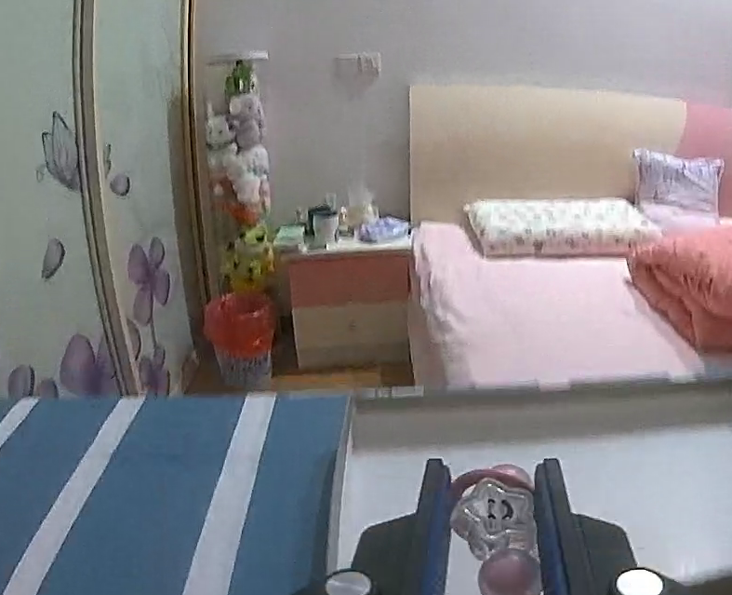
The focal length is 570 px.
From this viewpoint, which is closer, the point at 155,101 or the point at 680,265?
the point at 680,265

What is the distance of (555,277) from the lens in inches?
64.84

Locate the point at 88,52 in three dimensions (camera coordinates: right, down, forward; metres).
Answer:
(-0.763, -0.637, 1.288)

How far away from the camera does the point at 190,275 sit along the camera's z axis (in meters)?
2.223

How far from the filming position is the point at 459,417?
416 mm

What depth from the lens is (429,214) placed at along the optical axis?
222.9 centimetres

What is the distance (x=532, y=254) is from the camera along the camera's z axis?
1837 millimetres

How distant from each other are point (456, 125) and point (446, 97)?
11.7cm

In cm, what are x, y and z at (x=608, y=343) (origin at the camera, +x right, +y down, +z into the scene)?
(56.0, 10.3, 124.0)

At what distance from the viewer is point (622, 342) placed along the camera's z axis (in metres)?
1.246

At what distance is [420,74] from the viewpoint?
213.6cm

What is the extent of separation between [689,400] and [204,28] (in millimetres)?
2245

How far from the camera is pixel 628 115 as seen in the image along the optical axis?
2088 millimetres

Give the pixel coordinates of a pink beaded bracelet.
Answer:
[497, 522]

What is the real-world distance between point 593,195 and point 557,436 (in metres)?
2.005

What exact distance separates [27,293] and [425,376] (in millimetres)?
1061

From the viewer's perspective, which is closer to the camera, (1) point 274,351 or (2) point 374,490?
(2) point 374,490

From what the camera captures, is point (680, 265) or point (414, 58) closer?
point (680, 265)
